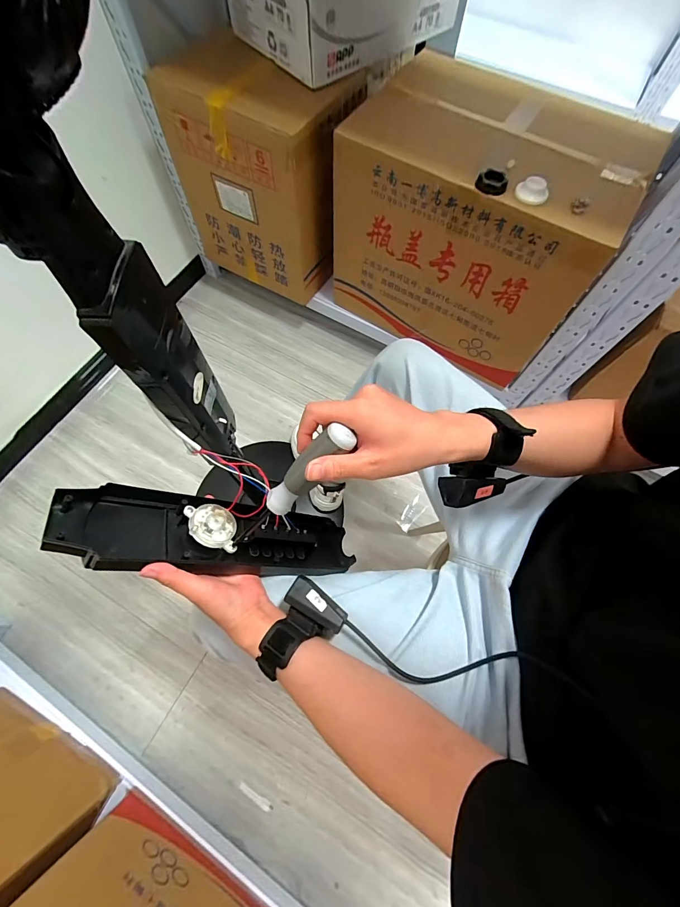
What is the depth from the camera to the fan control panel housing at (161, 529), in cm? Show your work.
Edges: (46, 525), (344, 535)
Real span parallel to the image plane: about 36.1 cm
Span in the image = sqrt((344 - 46)^2 + (535 - 525)^2) = 298 px
Focal length: about 360 px
Depth = focal length * real span / span in the image = 360 * 36.1 / 298 = 43.6 cm
